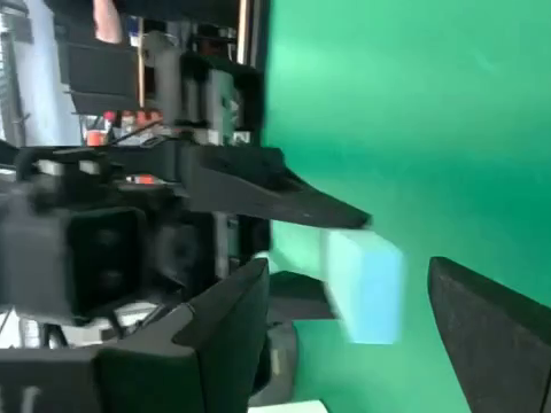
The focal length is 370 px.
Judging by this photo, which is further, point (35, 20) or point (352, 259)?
point (35, 20)

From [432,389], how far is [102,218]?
24.8 centimetres

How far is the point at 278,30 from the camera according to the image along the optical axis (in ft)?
1.683

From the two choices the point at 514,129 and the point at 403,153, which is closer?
the point at 514,129

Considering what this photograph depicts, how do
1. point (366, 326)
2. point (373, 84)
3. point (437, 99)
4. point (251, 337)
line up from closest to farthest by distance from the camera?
point (251, 337), point (366, 326), point (437, 99), point (373, 84)

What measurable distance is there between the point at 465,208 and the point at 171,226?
0.173m

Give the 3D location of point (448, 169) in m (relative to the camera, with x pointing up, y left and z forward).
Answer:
(0.025, -0.114, 0.235)

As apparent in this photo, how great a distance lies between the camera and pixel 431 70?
246 millimetres

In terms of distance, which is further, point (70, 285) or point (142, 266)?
point (142, 266)

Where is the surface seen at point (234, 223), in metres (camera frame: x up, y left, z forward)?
(-0.009, 0.020, 0.195)

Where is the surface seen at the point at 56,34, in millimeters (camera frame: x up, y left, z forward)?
(1570, 1988, 3605)

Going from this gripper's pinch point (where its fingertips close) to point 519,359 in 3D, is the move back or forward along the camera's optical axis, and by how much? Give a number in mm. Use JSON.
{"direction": "back", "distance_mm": 45}

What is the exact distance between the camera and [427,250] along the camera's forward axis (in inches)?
10.12

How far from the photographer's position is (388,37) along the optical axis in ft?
0.944

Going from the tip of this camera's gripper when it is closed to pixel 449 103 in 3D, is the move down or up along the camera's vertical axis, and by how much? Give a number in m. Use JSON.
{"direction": "up", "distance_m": 0.086}

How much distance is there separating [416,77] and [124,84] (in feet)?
12.967

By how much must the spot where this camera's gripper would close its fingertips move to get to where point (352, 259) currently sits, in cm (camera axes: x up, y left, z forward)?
(0.1, -0.5, 1.8)

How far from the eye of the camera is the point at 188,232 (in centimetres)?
18.2

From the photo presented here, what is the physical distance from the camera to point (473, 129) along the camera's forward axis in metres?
0.215

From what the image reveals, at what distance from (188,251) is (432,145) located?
0.573 ft

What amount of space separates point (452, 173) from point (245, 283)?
0.638ft

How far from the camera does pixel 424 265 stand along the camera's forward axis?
0.859 feet

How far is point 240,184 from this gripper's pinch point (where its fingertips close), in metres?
0.074

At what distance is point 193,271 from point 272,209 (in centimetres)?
5.3

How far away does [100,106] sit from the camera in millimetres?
3775

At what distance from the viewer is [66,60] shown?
11.923 feet

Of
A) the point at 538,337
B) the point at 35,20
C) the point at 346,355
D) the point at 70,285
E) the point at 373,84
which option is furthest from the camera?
the point at 35,20
